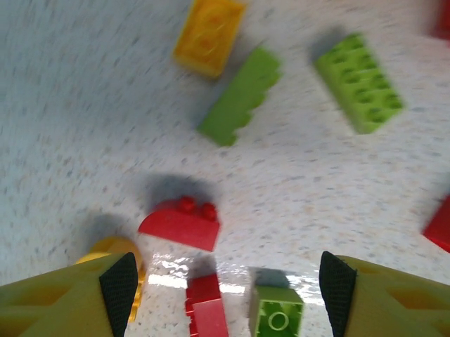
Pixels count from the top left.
Which direction should the red curved plastic brick at [436, 232] be nudged, left or right, to bring it sideways toward the red lego at [183, 222] in the picture? Left
Which side of the red lego at [183, 222], left or right in the camera view, faces away from the red curved plastic brick at [436, 232]? Left
